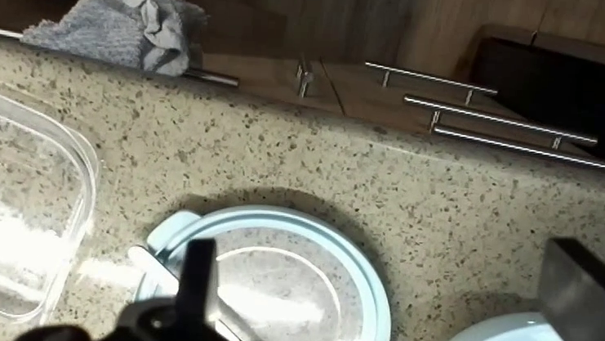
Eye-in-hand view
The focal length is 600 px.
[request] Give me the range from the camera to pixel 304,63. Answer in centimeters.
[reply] I'd estimate 80.7 cm.
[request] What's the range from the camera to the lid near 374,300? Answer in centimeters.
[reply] I'd estimate 42.8 cm.
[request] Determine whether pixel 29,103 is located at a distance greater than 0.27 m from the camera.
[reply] yes
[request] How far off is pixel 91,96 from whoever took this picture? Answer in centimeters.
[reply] Maybe 39.0 cm.
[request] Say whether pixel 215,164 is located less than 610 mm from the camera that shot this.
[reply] yes
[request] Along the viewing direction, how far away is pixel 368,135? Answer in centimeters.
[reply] It's 40.6 cm away.
